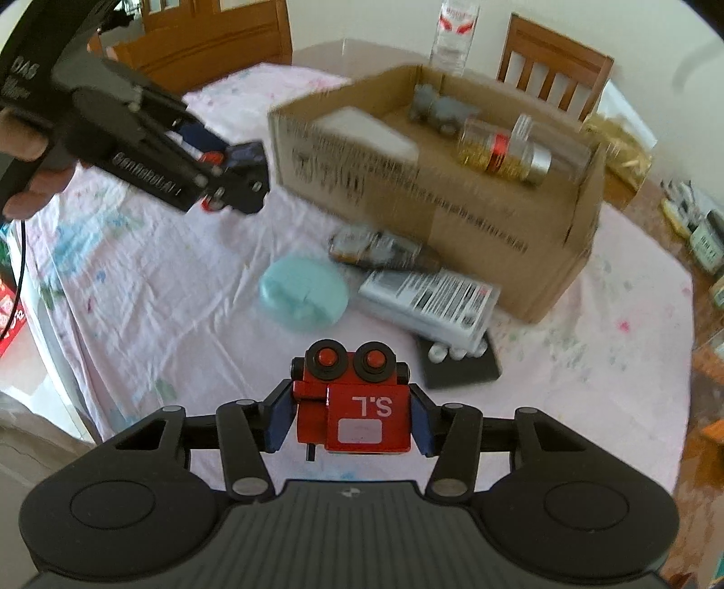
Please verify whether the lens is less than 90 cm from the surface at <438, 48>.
yes
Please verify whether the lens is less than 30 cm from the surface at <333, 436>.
yes
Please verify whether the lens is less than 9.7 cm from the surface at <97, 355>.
no
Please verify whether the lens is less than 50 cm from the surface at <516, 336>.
yes
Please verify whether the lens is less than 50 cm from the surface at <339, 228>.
yes
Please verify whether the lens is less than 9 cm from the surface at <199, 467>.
no
